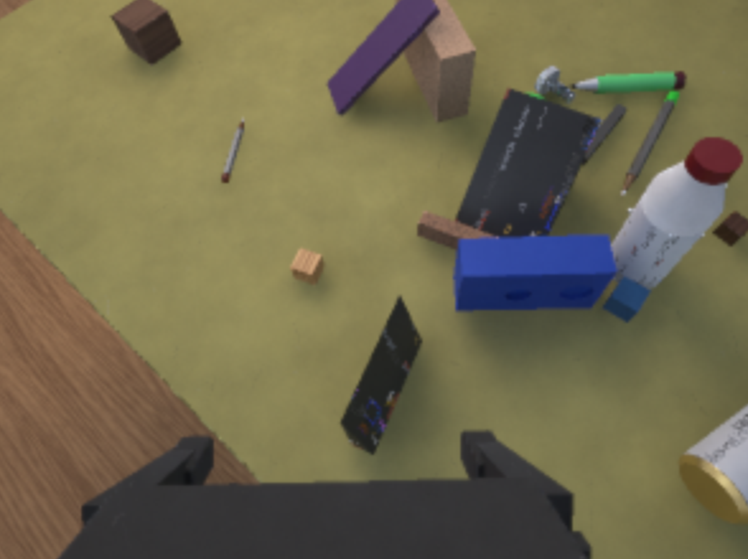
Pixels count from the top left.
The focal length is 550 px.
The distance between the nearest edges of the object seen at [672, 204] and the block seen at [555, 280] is 2.0cm.
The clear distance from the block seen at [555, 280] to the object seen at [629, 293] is 0.9cm.
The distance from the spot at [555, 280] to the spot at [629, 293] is 7.4cm.
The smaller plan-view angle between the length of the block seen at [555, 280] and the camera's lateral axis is 0 deg.
